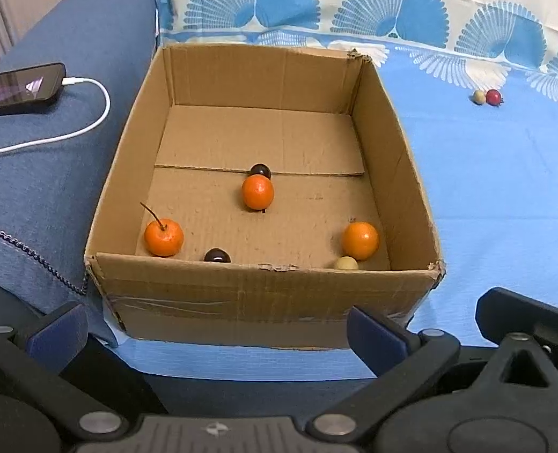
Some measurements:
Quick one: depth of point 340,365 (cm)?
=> From where the picture was taken, point 340,365 is about 36.9 cm away.
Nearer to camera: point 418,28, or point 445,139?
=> Looking at point 418,28 and point 445,139, what sits nearer the lens is point 445,139.
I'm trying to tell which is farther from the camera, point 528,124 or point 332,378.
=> Between point 528,124 and point 332,378, the more distant from the lens is point 528,124.
